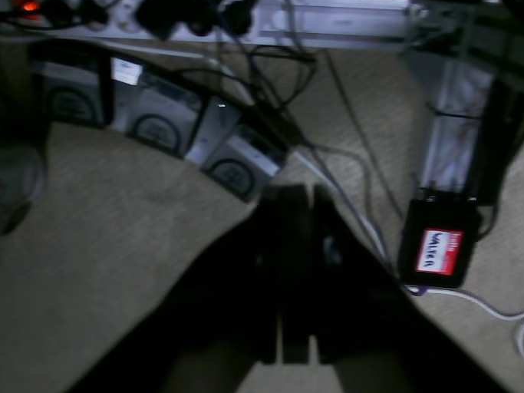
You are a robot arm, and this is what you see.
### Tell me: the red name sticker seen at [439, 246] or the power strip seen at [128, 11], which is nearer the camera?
the power strip

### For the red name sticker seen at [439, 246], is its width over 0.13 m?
no

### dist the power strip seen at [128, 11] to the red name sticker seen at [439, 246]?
0.496 m

